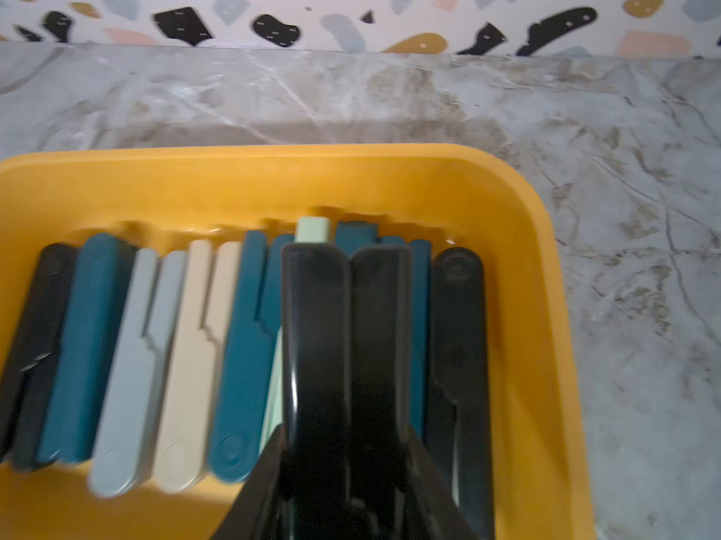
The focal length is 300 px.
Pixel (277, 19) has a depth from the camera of 0.280 metres.
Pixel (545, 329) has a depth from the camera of 0.140 metres.
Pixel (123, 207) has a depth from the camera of 0.221 metres.
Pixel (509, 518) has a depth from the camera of 0.159 metres.
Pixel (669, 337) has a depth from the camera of 0.199 metres.
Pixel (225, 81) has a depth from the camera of 0.282 metres.
